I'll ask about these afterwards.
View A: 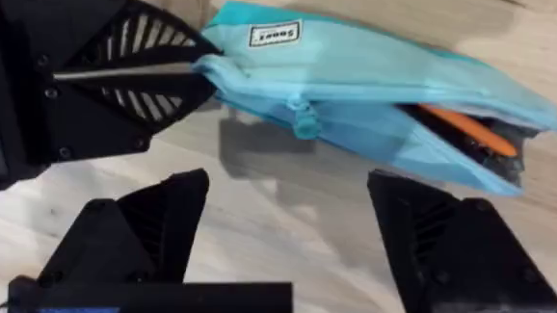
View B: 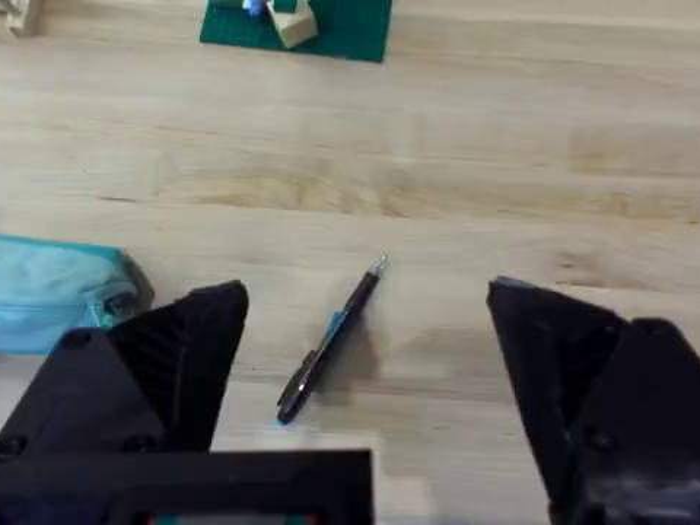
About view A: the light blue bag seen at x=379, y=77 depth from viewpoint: 17.9 cm
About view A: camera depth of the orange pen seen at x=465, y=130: 22.2 cm
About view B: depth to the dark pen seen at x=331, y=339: 39.5 cm
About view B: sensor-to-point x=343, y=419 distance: 39.2 cm
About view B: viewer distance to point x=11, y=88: 46.4 cm
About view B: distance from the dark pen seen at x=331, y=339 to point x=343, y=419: 5.9 cm
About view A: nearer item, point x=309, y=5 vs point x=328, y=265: Point x=309, y=5
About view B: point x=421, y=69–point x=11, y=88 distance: 35.3 cm
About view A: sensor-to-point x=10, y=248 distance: 37.9 cm
